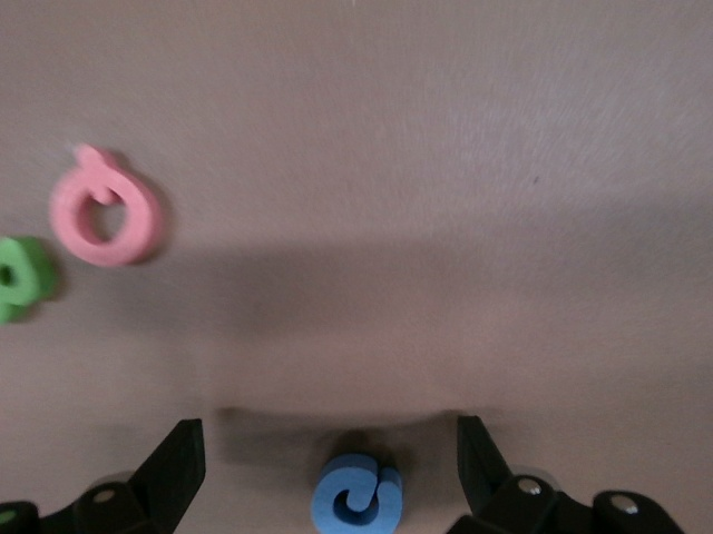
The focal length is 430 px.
<question>Do you know how far the fingertips are from the curled blue letter? Round it.</question>
<answer>0.03 metres</answer>
